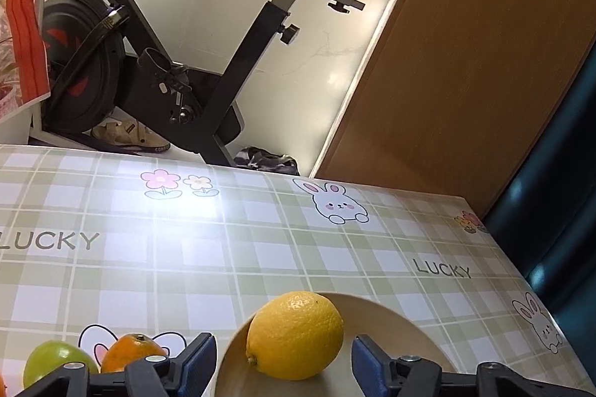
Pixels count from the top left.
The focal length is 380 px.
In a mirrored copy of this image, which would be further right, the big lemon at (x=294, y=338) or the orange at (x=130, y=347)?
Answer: the orange
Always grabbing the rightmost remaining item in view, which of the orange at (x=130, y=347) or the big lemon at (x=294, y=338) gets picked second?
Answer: the orange
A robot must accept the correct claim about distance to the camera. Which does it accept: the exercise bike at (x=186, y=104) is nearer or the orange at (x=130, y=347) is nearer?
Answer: the orange is nearer
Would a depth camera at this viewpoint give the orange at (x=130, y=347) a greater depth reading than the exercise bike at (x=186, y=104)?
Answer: no
